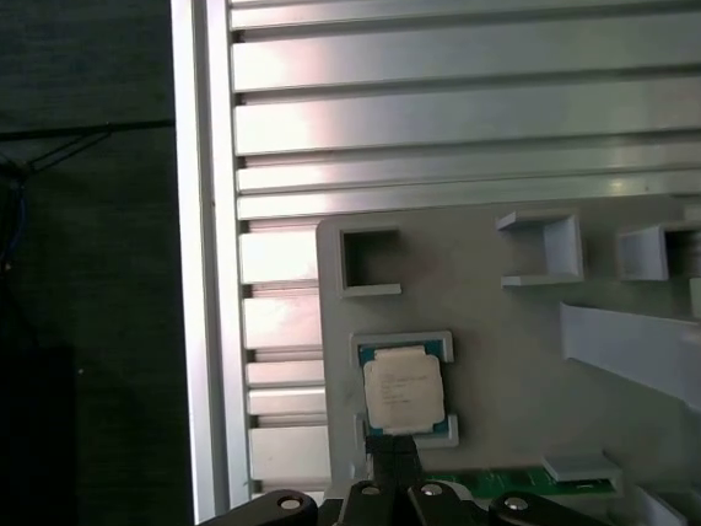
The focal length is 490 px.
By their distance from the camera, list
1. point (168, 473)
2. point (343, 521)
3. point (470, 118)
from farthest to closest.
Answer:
point (168, 473)
point (470, 118)
point (343, 521)

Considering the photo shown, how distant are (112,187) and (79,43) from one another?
0.375 meters

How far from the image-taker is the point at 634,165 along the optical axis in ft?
0.946

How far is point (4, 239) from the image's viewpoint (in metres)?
1.096

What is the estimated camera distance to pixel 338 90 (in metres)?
0.303

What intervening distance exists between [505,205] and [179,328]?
1.008 m

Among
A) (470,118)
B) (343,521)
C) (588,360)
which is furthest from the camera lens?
(470,118)

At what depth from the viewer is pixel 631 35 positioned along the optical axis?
29.0 cm

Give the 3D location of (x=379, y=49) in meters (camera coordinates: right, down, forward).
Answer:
(0.018, -0.132, 0.300)

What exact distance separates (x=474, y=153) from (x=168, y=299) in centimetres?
100.5

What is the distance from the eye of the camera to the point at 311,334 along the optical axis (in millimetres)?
298

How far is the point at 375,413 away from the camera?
272mm

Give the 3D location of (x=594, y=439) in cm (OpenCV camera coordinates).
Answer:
(14.3, 10.3, 27.9)

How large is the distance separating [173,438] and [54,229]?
578 millimetres

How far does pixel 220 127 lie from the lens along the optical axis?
12.00 inches

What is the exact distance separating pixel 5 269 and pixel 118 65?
0.565 meters

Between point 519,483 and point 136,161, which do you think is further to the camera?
point 136,161

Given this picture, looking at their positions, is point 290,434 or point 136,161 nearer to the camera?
point 290,434

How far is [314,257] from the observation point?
299 millimetres

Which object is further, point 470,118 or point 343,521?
point 470,118

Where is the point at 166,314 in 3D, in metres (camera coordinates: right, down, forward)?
(-0.432, 0.120, 1.151)

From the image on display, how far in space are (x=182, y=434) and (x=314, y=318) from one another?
98.5 cm

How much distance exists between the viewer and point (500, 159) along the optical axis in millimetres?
294
